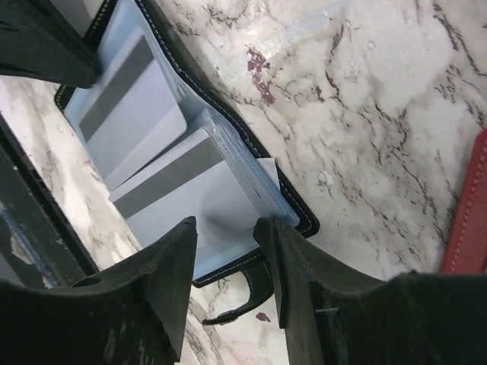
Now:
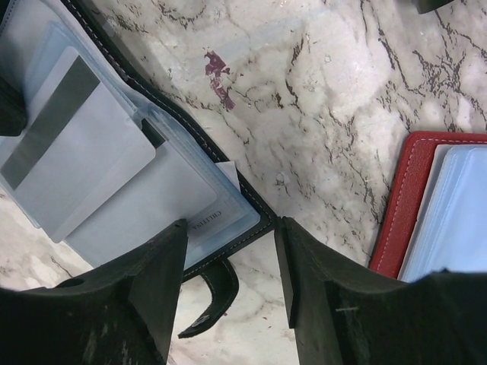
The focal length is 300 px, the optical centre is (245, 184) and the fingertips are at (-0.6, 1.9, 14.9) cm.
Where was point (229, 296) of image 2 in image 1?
[262, 296]
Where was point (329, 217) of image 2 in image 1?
[380, 228]
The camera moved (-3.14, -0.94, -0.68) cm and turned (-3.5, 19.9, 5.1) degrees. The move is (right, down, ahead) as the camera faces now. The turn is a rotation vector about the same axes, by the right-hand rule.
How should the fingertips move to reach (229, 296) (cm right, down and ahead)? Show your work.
In image 1: (262, 296)
Lens distortion: small
Without the rotation = (262, 296) rotated by (3.5, -19.9, -5.1) degrees = (166, 282)
Parallax in x = 166 - 229 = -63 px
Pixels from centre = 166 - 245 = -79 px
Depth = (focal length × move right - pixels from centre × move ahead) / parallax = (300 × (-3.14) - (-79) × (-0.68)) / (-63) = (-942 - 53.72) / (-63) = -995.72 / (-63) = 15.8 cm
Right of the camera = (x - centre x) × depth / focal length = (229 - 245) × 15.8 / 300 = -0.8 cm
Down from the camera = (y - centre y) × depth / focal length = (296 - 184) × 15.8 / 300 = 5.9 cm
Offset = (right, down, depth) - fingertips = (-0.8, 5.9, 15.8) - (-0.6, 1.9, 14.9) = (-0.2, 4.0, 0.9) cm
Would closing now pinch that exact spot? no
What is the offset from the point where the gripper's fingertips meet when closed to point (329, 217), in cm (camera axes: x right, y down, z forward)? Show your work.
In image 1: (380, 228)
Lens distortion: small
Without the rotation = (380, 228) rotated by (3.5, -19.9, -5.1) degrees = (270, 200)
Parallax in x = 270 - 329 = -59 px
Pixels from centre = 270 - 245 = 25 px
Depth = (focal length × move right - pixels from centre × move ahead) / parallax = (300 × (-3.14) - 25 × (-0.68)) / (-59) = (-942 - (-17)) / (-59) = -925 / (-59) = 15.7 cm
Right of the camera = (x - centre x) × depth / focal length = (329 - 245) × 15.7 / 300 = 4.4 cm
Down from the camera = (y - centre y) × depth / focal length = (217 - 184) × 15.7 / 300 = 1.7 cm
Offset = (right, down, depth) - fingertips = (4.4, 1.7, 15.7) - (-0.6, 1.9, 14.9) = (5.0, -0.2, 0.8) cm
Would closing now pinch that exact spot? maybe
